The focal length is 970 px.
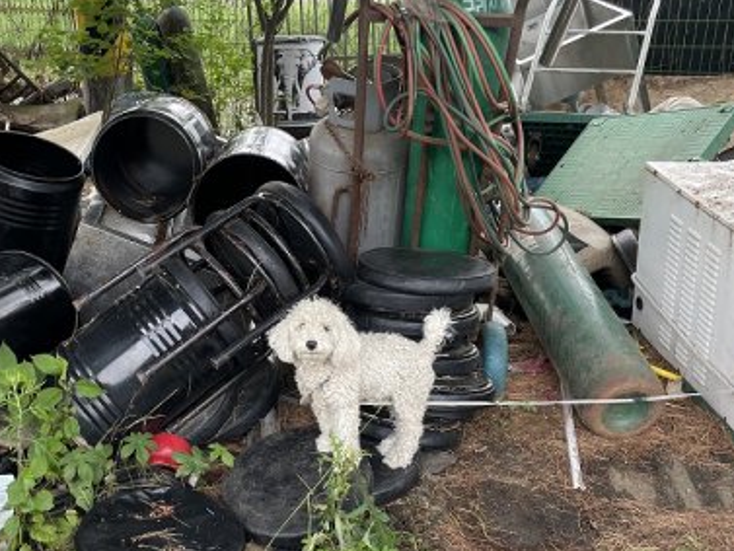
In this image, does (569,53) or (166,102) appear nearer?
(166,102)

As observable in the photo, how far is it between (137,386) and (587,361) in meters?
1.77

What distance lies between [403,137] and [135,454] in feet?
5.47

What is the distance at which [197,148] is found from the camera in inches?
188

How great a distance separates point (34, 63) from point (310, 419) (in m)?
8.18

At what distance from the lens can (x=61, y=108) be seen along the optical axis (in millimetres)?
8072

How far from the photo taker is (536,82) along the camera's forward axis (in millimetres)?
6985

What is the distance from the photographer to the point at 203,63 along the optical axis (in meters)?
7.70

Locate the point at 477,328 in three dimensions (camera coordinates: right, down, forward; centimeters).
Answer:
(43, 21, 386)

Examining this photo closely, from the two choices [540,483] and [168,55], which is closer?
[540,483]

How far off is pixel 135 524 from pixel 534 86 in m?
4.89

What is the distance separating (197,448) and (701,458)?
1.95 m

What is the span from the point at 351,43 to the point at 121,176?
539 cm

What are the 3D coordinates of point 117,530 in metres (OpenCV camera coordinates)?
(-0.79, 0.81, 2.99)

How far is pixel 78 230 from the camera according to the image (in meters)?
4.69

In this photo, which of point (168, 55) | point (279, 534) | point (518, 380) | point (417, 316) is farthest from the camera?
point (168, 55)

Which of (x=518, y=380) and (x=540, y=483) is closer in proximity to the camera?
(x=540, y=483)

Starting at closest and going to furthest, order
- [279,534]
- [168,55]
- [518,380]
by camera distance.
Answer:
1. [279,534]
2. [518,380]
3. [168,55]

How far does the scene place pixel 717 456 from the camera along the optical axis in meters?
3.87

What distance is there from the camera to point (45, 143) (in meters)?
4.52

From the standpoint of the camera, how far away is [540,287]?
14.4ft

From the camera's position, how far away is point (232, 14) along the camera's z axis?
10.7 metres

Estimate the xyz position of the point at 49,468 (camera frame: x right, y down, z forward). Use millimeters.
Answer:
(-1049, 636, 3110)
